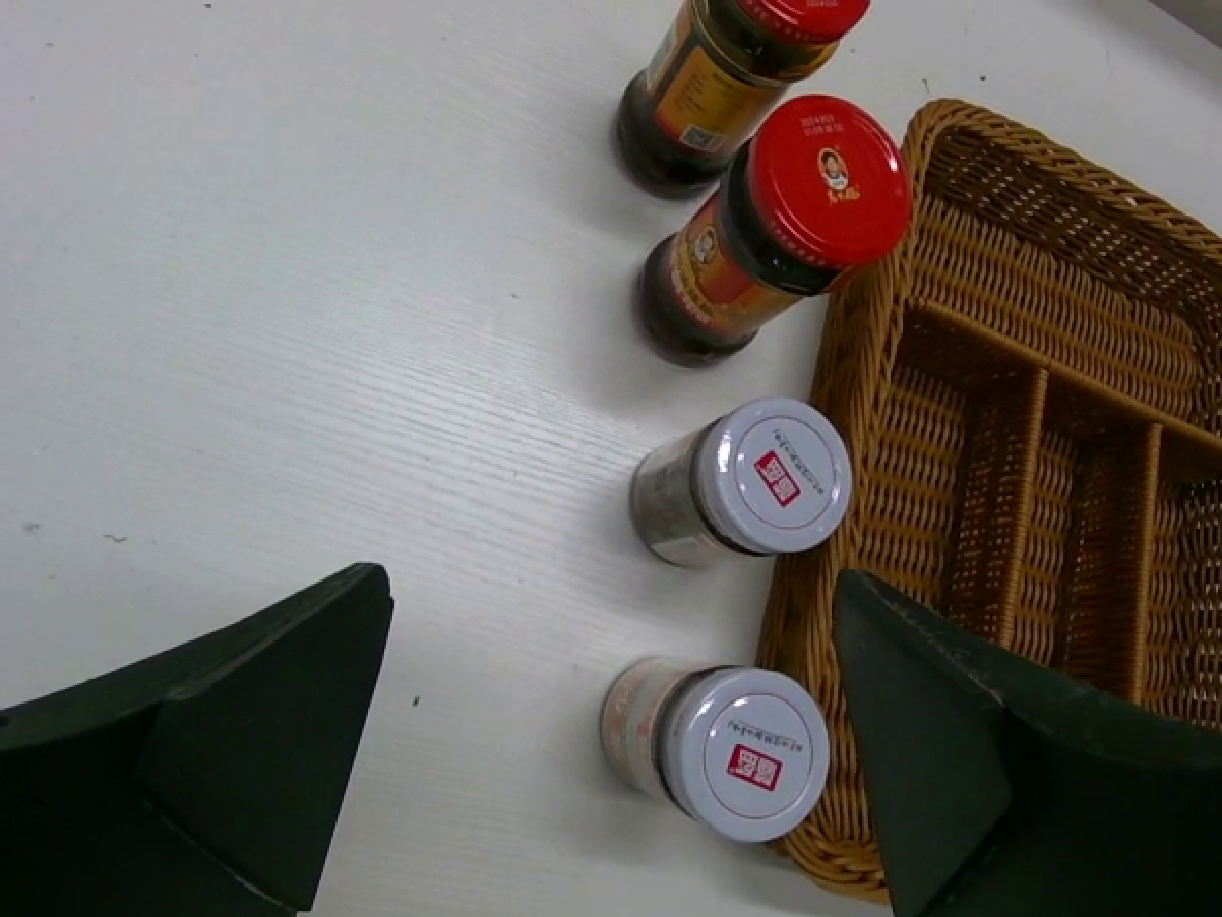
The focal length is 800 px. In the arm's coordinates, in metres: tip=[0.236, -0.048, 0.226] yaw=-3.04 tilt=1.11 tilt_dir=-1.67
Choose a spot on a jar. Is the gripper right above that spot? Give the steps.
Jar: at (810, 204)
Where the gripper would land: (437, 617)
Offset right in the picture ≈ 0.101 m
Offset up in the picture ≈ 0.141 m
Picture right, in the arm's axes = (cos(yaw), sin(yaw)) = (cos(-3.04), sin(-3.04)) = (-0.995, -0.101)
Picture up, in the arm's axes = (-sin(yaw), cos(yaw)) = (0.101, -0.995)
Move = offset right × picture right + offset up × picture up = 0.101 × (-0.995, -0.101) + 0.141 × (0.101, -0.995) = (-0.086, -0.150) m
Goal = tip + move = (0.236, -0.048) + (-0.086, -0.150) = (0.150, -0.198) m
Distance to move = √((-0.086)² + (-0.150)²) = 0.173 m
Lined up (within 0.02 m)? 0.173 ≥ 0.02, so no
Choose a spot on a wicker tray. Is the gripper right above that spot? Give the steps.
Wicker tray: at (1054, 385)
Where the gripper would land: (437, 617)
Offset right in the picture ≈ 0.305 m
Offset up in the picture ≈ 0.125 m
Picture right, in the arm's axes = (cos(yaw), sin(yaw)) = (cos(-3.04), sin(-3.04)) = (-0.995, -0.101)
Picture up, in the arm's axes = (-sin(yaw), cos(yaw)) = (0.101, -0.995)
Move = offset right × picture right + offset up × picture up = 0.305 × (-0.995, -0.101) + 0.125 × (0.101, -0.995) = (-0.291, -0.155) m
Goal = tip + move = (0.236, -0.048) + (-0.291, -0.155) = (-0.055, -0.203) m
Distance to move = √((-0.291)² + (-0.155)²) = 0.330 m
Lined up (within 0.02 m)? 0.330 ≥ 0.02, so no
